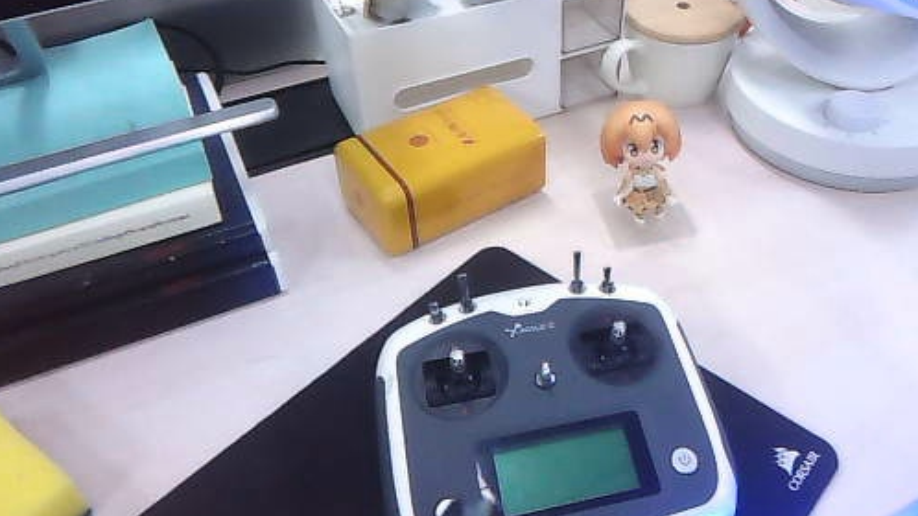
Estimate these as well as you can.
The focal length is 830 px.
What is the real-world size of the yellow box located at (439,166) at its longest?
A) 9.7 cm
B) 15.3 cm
B) 15.3 cm
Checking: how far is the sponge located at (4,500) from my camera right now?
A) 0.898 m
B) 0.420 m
B) 0.420 m
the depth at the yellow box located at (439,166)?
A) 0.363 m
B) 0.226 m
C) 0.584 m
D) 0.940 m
C) 0.584 m
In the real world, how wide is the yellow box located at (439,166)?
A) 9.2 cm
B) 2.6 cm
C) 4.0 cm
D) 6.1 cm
A) 9.2 cm
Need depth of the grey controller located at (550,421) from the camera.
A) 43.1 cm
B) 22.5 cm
A) 43.1 cm
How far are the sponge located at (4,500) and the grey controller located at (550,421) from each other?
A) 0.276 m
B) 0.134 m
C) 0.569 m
A) 0.276 m
